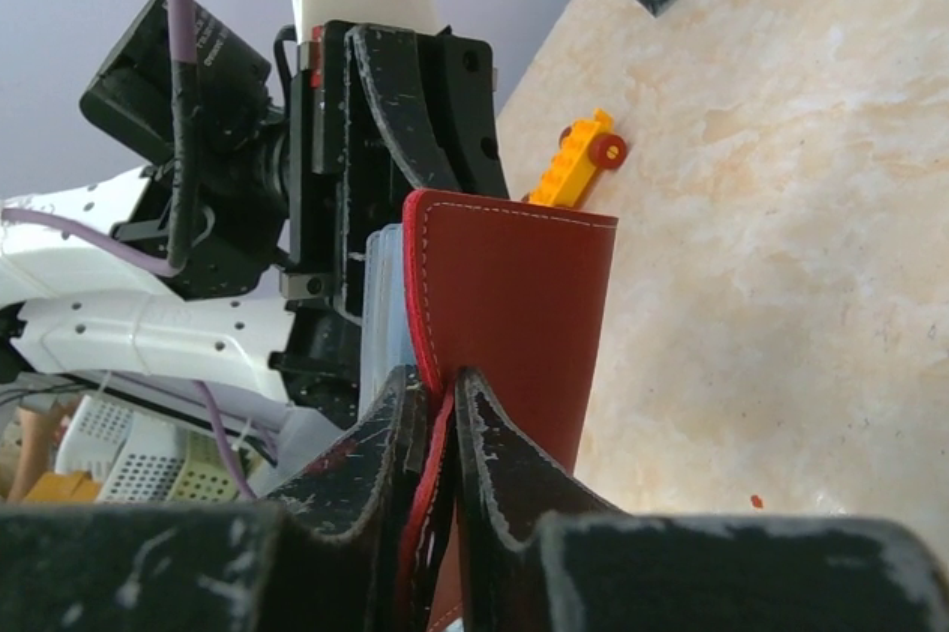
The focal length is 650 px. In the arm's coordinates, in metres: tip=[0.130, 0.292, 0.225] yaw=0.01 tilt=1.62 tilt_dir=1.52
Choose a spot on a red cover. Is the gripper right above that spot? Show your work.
Red cover: at (508, 258)
Going straight down, the gripper lands at: (886, 594)
Error right in the image ≈ 0.027 m (as if seen from straight overhead; perspective puts the point's pixel left of the landing spot)
Error up in the image ≈ 0.017 m
Image right, in the arm's axes = (cos(yaw), sin(yaw)) = (cos(0.01), sin(0.01)) = (1.000, 0.010)
Image up, in the arm's axes = (-sin(yaw), cos(yaw)) = (-0.010, 1.000)
Move = error right × image right + error up × image up = 0.027 × (1.000, 0.010) + 0.017 × (-0.010, 1.000) = (0.027, 0.017) m
New position = tip + move = (0.130, 0.292) + (0.027, 0.017) = (0.157, 0.309) m
Length of the move = √(0.027² + 0.017²) = 0.032 m
Lined up (within 0.02 m)? 0.032 ≥ 0.02, so no
